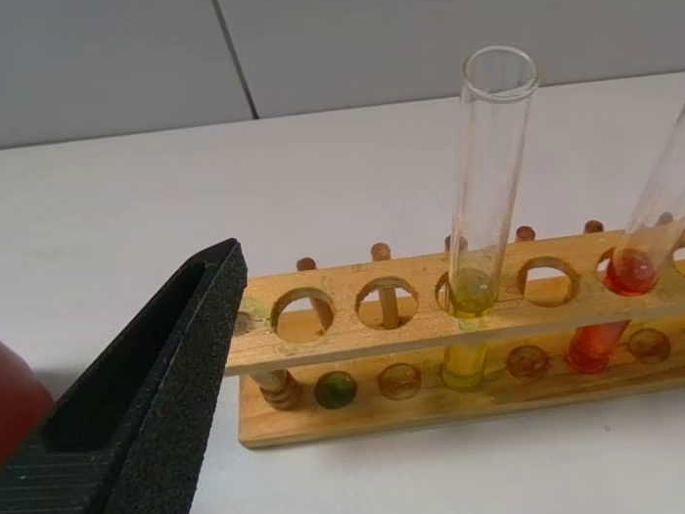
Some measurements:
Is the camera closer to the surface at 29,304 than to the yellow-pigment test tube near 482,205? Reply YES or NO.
NO.
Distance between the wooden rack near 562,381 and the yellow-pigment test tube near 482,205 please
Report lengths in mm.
143 mm or so.
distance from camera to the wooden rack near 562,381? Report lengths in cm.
That's 27.7 cm.
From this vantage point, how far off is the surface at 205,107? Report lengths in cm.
41.9 cm.
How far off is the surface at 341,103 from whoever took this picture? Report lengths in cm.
Looks like 41.7 cm.
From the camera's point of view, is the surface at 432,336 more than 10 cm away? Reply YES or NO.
YES.
